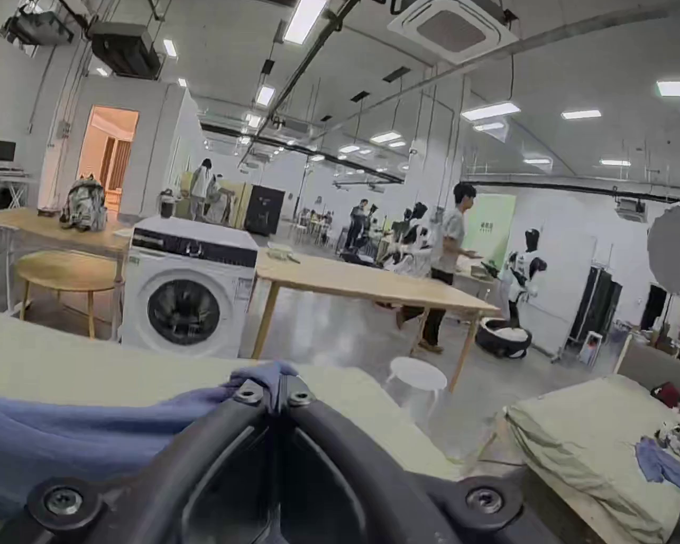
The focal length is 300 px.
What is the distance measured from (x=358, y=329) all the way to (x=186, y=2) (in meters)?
7.32

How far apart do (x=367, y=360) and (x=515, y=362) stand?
2110mm

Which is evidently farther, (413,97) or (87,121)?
(413,97)

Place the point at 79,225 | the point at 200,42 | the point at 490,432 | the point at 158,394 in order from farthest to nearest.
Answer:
the point at 200,42, the point at 490,432, the point at 79,225, the point at 158,394

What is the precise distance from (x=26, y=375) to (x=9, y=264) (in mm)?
1350

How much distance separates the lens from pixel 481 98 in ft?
21.57

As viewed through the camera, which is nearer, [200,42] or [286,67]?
[200,42]

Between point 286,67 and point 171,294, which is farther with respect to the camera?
point 286,67

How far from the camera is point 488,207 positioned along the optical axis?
15.609 feet

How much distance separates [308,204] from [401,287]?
257.90 inches

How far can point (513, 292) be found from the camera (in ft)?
11.18

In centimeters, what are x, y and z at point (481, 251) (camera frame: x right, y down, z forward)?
(236.5, -28.9, 471.4)

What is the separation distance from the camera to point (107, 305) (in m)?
1.83

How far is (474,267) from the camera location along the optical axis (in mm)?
4612

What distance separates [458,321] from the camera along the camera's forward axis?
458.4cm

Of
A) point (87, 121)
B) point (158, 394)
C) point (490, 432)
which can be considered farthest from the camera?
point (87, 121)

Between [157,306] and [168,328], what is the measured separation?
0.409 ft

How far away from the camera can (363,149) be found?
8001 millimetres

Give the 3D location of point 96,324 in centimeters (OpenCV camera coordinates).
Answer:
(-158.7, 39.7, 152.5)

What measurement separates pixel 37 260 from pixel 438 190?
700.7 cm

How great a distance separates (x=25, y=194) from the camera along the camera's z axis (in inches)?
119.27

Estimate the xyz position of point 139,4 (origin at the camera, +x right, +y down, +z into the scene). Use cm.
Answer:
(-409.1, -603.6, 376.6)

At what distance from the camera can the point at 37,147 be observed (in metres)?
3.16
